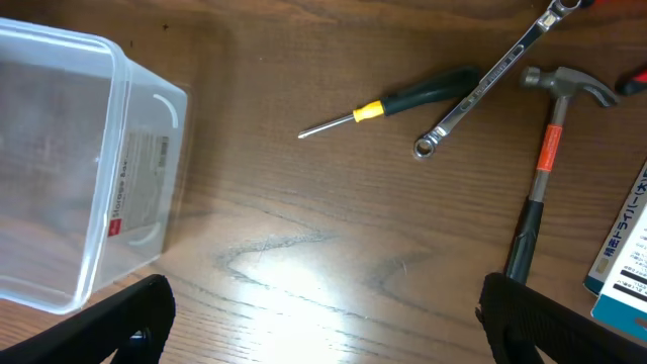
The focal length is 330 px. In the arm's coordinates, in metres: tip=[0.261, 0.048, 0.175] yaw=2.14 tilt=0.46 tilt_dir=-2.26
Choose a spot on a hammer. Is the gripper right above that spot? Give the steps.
Hammer: pixel (546, 162)
Where the gripper would land: (354, 223)
Offset right in the picture ~ 0.144 m
Offset up in the picture ~ 0.051 m
Picture right, in the arm's axes = (cos(yaw), sin(yaw)) = (cos(2.14), sin(2.14)) = (-0.539, 0.842)
Picture up, in the arm's axes = (-sin(yaw), cos(yaw)) = (-0.842, -0.539)
Move = offset right * picture right + offset up * picture up = 0.144 * (-0.539, 0.842) + 0.051 * (-0.842, -0.539) = (-0.121, 0.094) m
Target = tip + move = (0.261, 0.048) + (-0.121, 0.094) = (0.140, 0.142) m
Length of the move = sqrt((-0.121)**2 + 0.094**2) = 0.153 m
Lined up (within 0.02 m)? 0.153 >= 0.02, so no
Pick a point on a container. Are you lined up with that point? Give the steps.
Container: pixel (61, 172)
Where the gripper would land: (354, 223)
Offset right in the picture ~ -0.294 m
Offset up in the picture ~ 0.043 m
Picture right, in the arm's axes = (cos(yaw), sin(yaw)) = (cos(2.14), sin(2.14)) = (-0.539, 0.842)
Picture up, in the arm's axes = (-sin(yaw), cos(yaw)) = (-0.842, -0.539)
Move = offset right * picture right + offset up * picture up = -0.294 * (-0.539, 0.842) + 0.043 * (-0.842, -0.539) = (0.122, -0.271) m
Target = tip + move = (0.261, 0.048) + (0.122, -0.271) = (0.383, -0.223) m
Length of the move = sqrt(0.122**2 + (-0.271)**2) = 0.297 m
Lined up (within 0.02 m)? 0.297 >= 0.02, so no
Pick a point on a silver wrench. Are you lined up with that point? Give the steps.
Silver wrench: pixel (485, 77)
Where the gripper would land: (354, 223)
Offset right in the picture ~ 0.102 m
Offset up in the picture ~ 0.118 m
Picture right, in the arm's axes = (cos(yaw), sin(yaw)) = (cos(2.14), sin(2.14)) = (-0.539, 0.842)
Picture up, in the arm's axes = (-sin(yaw), cos(yaw)) = (-0.842, -0.539)
Move = offset right * picture right + offset up * picture up = 0.102 * (-0.539, 0.842) + 0.118 * (-0.842, -0.539) = (-0.154, 0.022) m
Target = tip + move = (0.261, 0.048) + (-0.154, 0.022) = (0.107, 0.070) m
Length of the move = sqrt((-0.154)**2 + 0.022**2) = 0.156 m
Lined up (within 0.02 m)? 0.156 >= 0.02, so no
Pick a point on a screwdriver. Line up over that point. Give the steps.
Screwdriver: pixel (404, 101)
Where the gripper would land: (354, 223)
Offset right in the picture ~ 0.039 m
Offset up in the picture ~ 0.098 m
Picture right, in the arm's axes = (cos(yaw), sin(yaw)) = (cos(2.14), sin(2.14)) = (-0.539, 0.842)
Picture up, in the arm's axes = (-sin(yaw), cos(yaw)) = (-0.842, -0.539)
Move = offset right * picture right + offset up * picture up = 0.039 * (-0.539, 0.842) + 0.098 * (-0.842, -0.539) = (-0.104, -0.020) m
Target = tip + move = (0.261, 0.048) + (-0.104, -0.020) = (0.157, 0.028) m
Length of the move = sqrt((-0.104)**2 + (-0.020)**2) = 0.106 m
Lined up already (within 0.02 m)? 0.106 >= 0.02, so no
